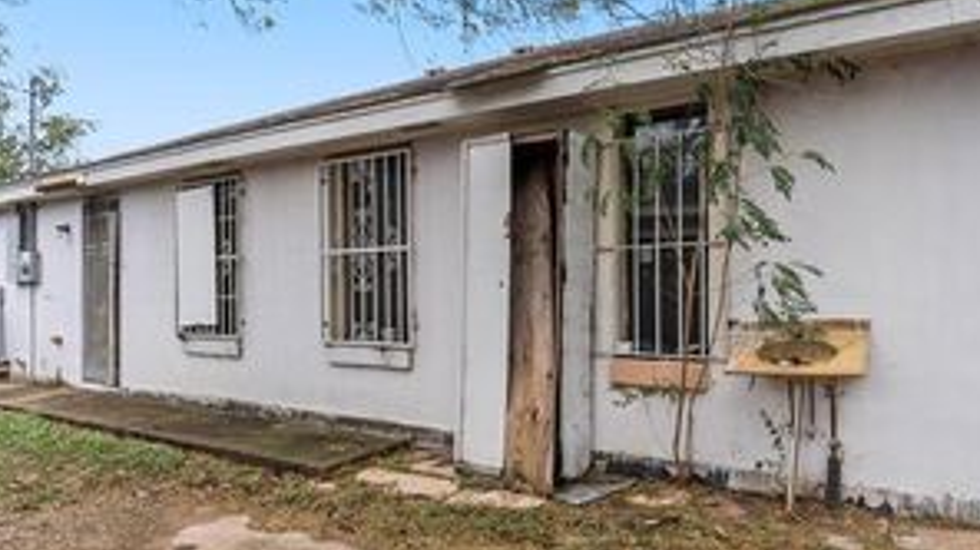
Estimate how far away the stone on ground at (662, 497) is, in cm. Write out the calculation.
Edges: (624, 499), (691, 496)
Actual size ≈ 38.1 cm
Size in the image = √((691 - 624)² + (499 - 496)²) = 67 px
Focal length ≈ 810 px
Distance from the camera = focal length · actual size / size in the image = 810 · 38.1 / 67 = 460.6 cm
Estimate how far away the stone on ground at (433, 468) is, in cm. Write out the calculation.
Edges: (408, 464), (457, 474)
Actual size ≈ 33.4 cm
Size in the image = √((457 - 408)² + (474 - 464)²) = 50 px
Distance from the camera = focal length · actual size / size in the image = 810 · 33.4 / 50 = 541.1 cm
